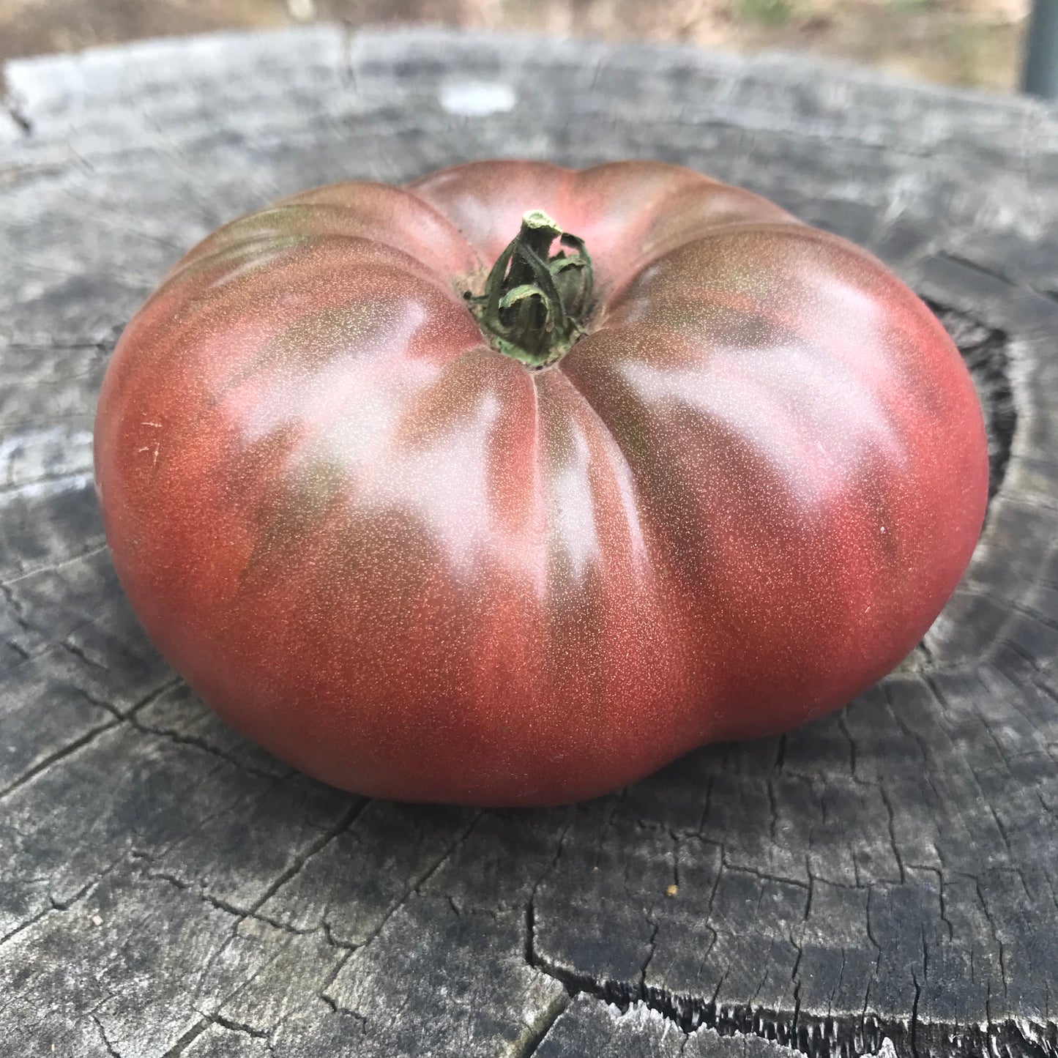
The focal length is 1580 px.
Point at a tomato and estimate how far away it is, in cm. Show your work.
Position in the image: (534, 473)
Opposite edges: (102, 485), (984, 460)
Size in the image = √((984 - 102)² + (485 - 460)²) = 882 px
Physical size ≈ 11.3 cm
Distance from the camera = focal length × physical size / size in the image = 1580 × 11.3 / 882 = 20.2 cm
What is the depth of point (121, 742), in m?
0.230
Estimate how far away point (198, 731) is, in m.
0.233
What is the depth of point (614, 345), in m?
0.208
